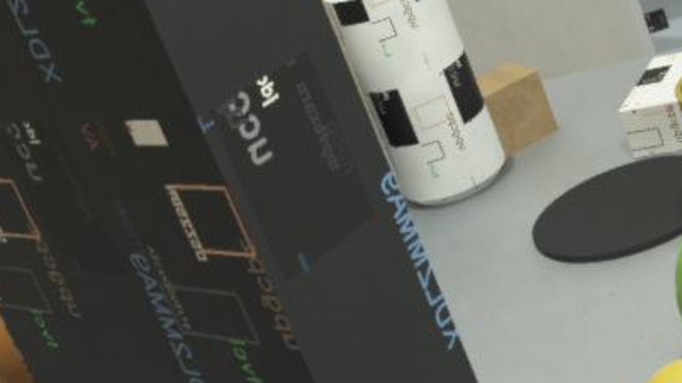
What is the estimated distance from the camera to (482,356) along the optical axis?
2.395 feet

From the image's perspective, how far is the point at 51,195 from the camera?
21.16 inches

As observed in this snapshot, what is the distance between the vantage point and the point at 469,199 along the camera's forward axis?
90.8 centimetres

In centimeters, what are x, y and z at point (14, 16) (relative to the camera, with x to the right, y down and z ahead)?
(-9.9, -5.3, 49.3)

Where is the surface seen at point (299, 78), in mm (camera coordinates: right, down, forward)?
(-12, -33, 472)

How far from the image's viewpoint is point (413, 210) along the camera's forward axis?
924mm

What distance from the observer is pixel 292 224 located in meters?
0.472

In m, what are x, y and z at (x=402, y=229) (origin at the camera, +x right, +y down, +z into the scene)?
(0.019, 0.012, 0.499)

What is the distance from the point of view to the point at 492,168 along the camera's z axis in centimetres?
91.1

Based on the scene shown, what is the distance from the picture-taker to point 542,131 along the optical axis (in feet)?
3.113

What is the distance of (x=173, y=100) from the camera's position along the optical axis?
453 mm

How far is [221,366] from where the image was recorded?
0.515 metres
